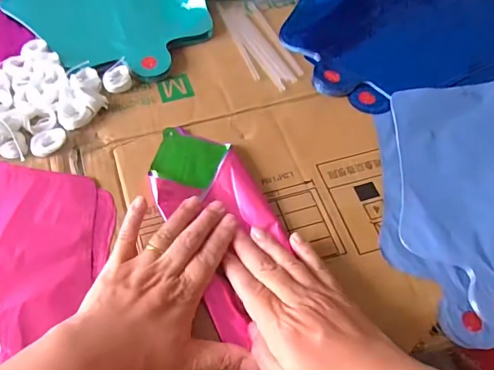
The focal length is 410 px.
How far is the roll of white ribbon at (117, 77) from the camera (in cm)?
40.4
